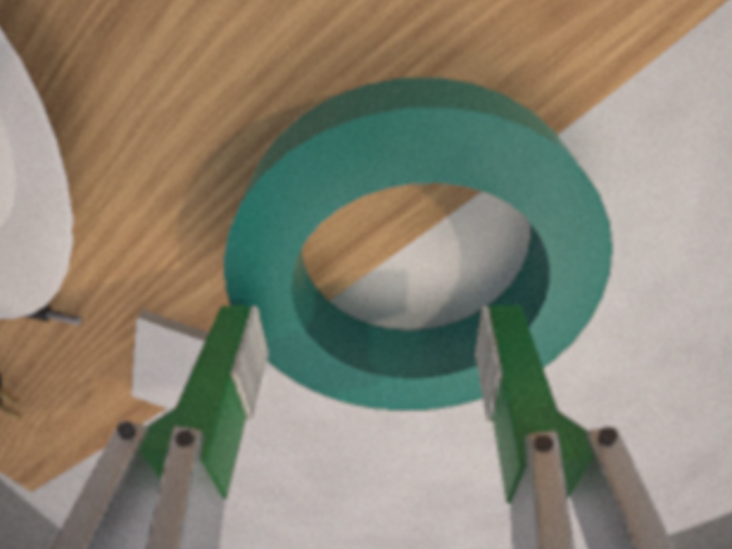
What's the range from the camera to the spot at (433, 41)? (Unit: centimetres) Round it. 12 centimetres
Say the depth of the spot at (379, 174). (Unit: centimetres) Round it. 12 centimetres
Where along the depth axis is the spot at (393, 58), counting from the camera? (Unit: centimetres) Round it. 12 centimetres
